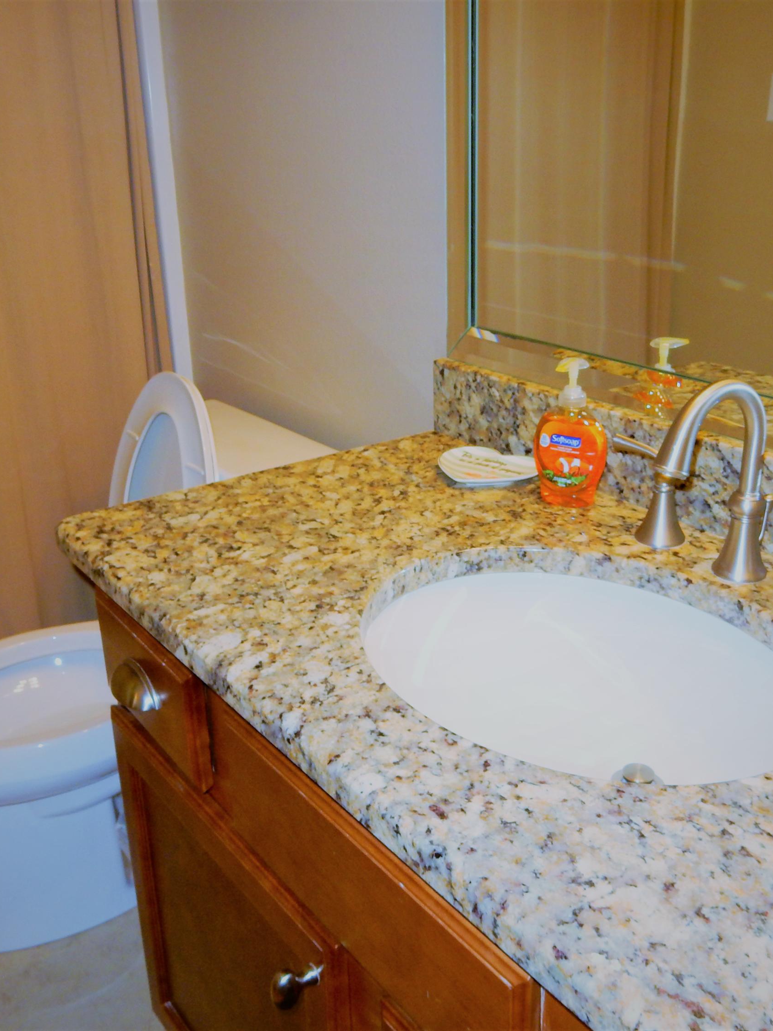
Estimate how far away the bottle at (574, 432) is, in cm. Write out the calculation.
Edges: (570, 356), (570, 507)
Real size ≈ 17.4 cm
Size in pixels = 507 - 356 = 151 px
Focal length ≈ 990 px
Depth = focal length × real size / size in pixels = 990 × 17.4 / 151 = 114.1 cm
